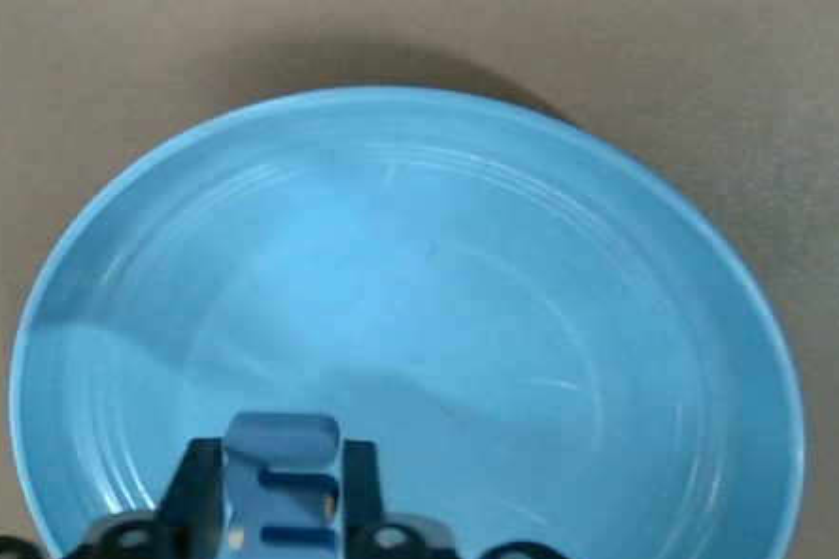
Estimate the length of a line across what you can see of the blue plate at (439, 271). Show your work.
Physical size ~ 18.2 cm
Opposite edges: (33, 289), (799, 407)
Apparent size = sqrt((799 - 33)**2 + (407 - 289)**2) = 775 px
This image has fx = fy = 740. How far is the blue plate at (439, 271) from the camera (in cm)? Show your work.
Depth = focal length * physical size / apparent size = 740 * 18.2 / 775 = 17.4 cm
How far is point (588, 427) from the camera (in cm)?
19.8
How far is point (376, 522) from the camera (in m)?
0.12
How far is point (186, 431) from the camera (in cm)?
21.5
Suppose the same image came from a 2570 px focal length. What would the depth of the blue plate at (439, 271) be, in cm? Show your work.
Depth = focal length * physical size / apparent size = 2570 * 18.2 / 775 = 60.4 cm
